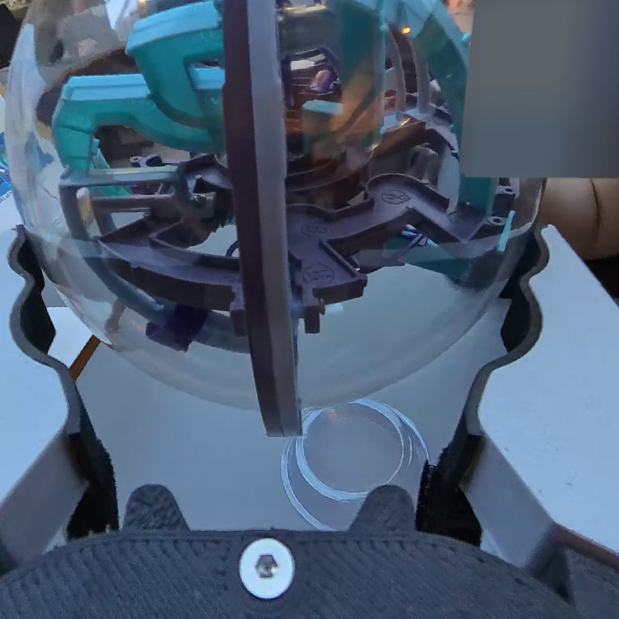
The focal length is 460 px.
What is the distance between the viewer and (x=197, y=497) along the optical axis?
0.372m

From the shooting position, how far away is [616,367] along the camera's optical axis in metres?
0.084

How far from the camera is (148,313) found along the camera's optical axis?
103 mm

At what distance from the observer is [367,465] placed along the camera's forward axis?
0.371 metres

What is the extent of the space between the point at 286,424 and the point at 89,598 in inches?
2.29

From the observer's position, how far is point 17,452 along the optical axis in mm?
67

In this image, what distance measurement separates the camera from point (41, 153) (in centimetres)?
9.6

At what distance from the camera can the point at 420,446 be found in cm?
38.0

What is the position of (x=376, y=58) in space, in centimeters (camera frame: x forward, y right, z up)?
(8.7, 1.3, 5.0)

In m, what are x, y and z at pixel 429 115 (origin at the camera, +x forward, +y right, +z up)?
(0.093, 0.025, 0.041)

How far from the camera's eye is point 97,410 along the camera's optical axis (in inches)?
17.57

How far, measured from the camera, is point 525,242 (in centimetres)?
11.6

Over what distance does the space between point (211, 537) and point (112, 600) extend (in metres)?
0.011

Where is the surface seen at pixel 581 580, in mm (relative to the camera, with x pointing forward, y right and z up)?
(59, 30, -30)
